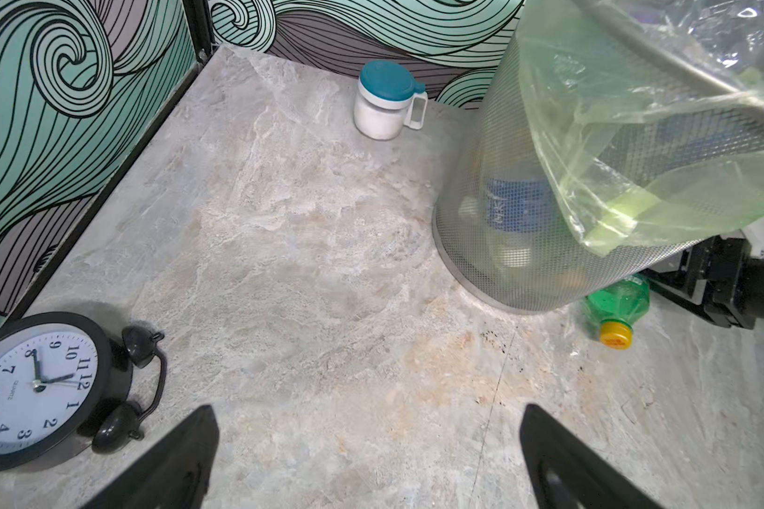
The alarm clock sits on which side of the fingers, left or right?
Confirmed: left.

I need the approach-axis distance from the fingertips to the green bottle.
Approx. 239 mm.

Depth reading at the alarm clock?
It's about 240 mm away.

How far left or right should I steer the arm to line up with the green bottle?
For the green bottle: 306 mm to the right.

